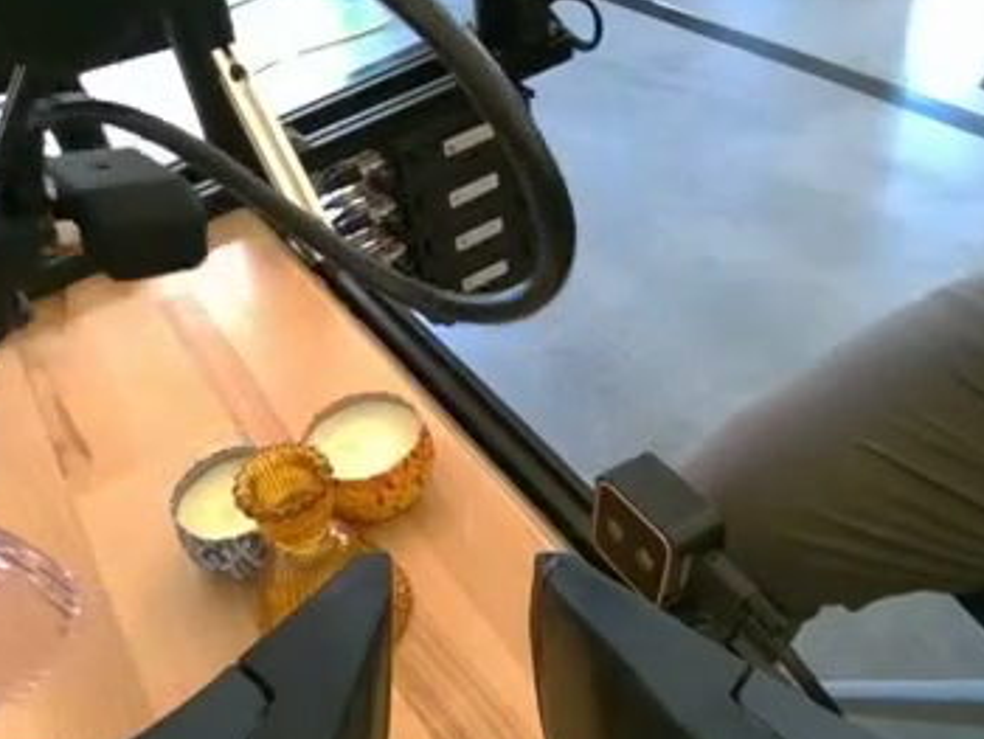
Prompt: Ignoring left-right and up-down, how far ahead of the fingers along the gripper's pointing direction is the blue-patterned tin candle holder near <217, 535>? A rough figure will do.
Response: 28 centimetres.

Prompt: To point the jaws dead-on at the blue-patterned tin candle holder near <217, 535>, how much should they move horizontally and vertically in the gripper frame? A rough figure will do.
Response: 8 centimetres to the left / 13 centimetres down.

